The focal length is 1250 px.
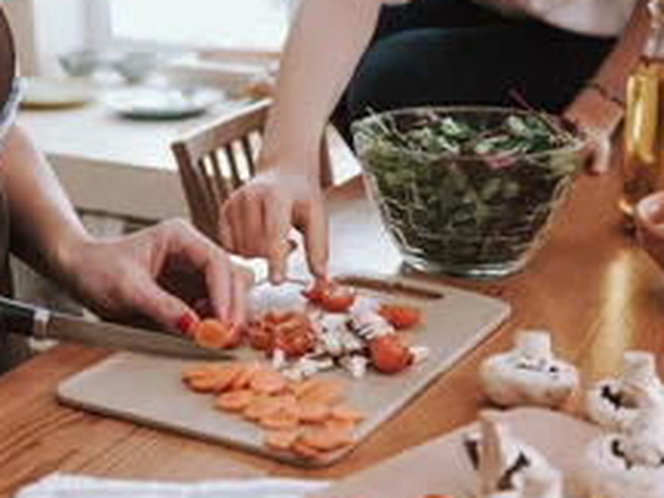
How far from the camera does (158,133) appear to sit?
2670 mm

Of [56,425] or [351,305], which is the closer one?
[56,425]

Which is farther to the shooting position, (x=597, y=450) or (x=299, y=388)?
(x=299, y=388)

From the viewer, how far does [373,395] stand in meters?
0.95

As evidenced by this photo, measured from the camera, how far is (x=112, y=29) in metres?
3.25

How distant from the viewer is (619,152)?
1681mm

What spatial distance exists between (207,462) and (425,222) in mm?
415

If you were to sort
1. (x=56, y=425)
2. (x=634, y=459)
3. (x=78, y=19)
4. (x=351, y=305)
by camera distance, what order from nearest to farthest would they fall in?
(x=634, y=459) < (x=56, y=425) < (x=351, y=305) < (x=78, y=19)

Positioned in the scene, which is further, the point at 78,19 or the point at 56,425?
the point at 78,19

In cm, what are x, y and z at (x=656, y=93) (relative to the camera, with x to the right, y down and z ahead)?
(33, -16, 130)

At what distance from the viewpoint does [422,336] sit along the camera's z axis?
41.6 inches

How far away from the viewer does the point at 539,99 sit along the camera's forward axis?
1754 millimetres

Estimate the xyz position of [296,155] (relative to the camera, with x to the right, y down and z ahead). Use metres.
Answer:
(-0.04, -0.10, 1.39)

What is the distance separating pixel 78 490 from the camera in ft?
2.62

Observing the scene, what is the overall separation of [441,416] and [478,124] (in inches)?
19.2

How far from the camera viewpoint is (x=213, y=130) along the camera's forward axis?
1651 millimetres

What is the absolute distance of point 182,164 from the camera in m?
1.57

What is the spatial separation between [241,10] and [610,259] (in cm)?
199

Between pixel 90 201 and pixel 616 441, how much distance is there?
6.25ft

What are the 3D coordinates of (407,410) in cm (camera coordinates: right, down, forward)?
(6, 12, 94)

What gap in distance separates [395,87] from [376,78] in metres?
0.03

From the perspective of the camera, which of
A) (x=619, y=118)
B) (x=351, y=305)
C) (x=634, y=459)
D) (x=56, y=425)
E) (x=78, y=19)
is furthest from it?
(x=78, y=19)

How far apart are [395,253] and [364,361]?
1.07 ft
